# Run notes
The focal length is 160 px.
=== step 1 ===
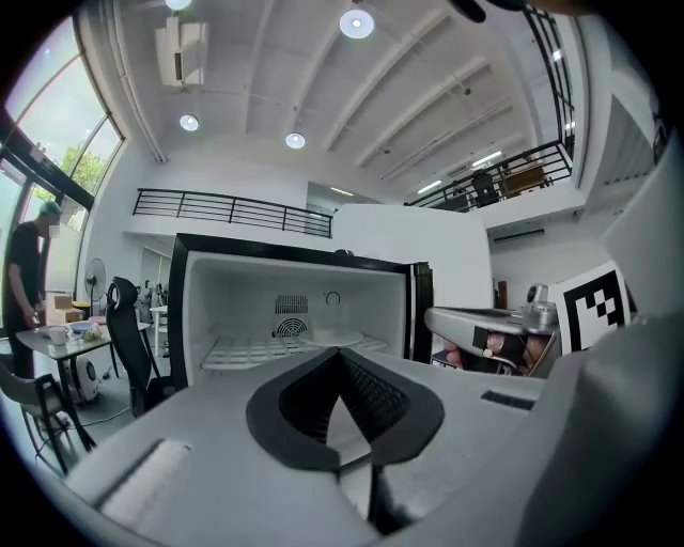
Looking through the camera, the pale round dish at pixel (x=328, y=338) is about thirty-five centimetres away.
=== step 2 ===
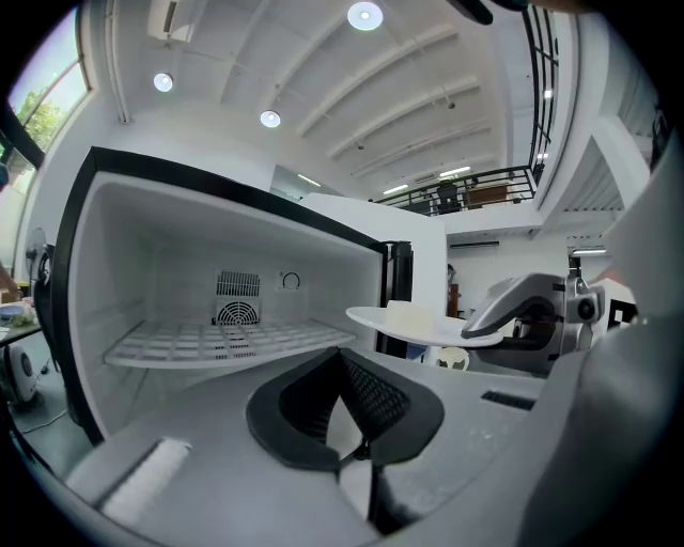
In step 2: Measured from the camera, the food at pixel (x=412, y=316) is thirteen centimetres away.
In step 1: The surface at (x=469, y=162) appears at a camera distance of three hundred eighty-seven centimetres.
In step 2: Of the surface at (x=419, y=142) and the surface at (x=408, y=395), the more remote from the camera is the surface at (x=419, y=142).
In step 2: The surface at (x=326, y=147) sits four hundred sixty-nine centimetres from the camera.
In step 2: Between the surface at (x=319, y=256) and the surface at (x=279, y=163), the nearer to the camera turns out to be the surface at (x=319, y=256).
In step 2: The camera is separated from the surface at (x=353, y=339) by twenty-eight centimetres.
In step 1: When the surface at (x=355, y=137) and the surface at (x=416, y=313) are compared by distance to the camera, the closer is the surface at (x=416, y=313).
